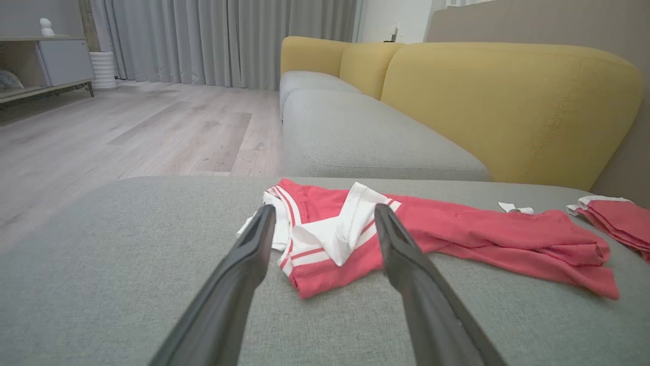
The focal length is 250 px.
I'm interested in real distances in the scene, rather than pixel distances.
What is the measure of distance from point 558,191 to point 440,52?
2.624ft

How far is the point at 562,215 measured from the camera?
35.7 cm

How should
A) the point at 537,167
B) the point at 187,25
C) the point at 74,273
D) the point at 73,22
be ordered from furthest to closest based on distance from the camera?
the point at 187,25, the point at 73,22, the point at 537,167, the point at 74,273

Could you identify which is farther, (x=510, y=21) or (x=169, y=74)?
(x=169, y=74)

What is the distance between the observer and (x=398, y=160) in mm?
646

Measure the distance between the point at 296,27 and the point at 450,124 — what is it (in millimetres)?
2938

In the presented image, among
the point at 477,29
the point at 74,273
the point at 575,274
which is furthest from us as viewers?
the point at 477,29

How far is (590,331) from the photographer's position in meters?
0.217

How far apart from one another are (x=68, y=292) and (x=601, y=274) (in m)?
0.523

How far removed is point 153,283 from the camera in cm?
21.8

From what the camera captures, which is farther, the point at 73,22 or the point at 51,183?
the point at 73,22

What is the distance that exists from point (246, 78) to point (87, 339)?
3593 mm

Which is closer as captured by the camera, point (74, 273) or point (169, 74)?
point (74, 273)

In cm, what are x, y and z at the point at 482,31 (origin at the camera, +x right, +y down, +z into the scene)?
(77.7, -81.1, 119.4)

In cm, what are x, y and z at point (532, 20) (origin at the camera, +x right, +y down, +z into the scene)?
(82.4, -69.4, 93.8)

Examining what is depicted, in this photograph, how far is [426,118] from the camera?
3.573ft

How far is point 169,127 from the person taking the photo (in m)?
1.662

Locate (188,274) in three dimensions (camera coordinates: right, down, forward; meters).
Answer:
(-0.129, 0.075, 0.230)

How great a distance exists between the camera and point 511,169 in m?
0.698

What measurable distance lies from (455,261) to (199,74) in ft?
12.146

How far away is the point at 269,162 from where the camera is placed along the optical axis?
1352mm

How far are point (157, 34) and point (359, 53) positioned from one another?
2.513 metres

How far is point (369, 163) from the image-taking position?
0.624m
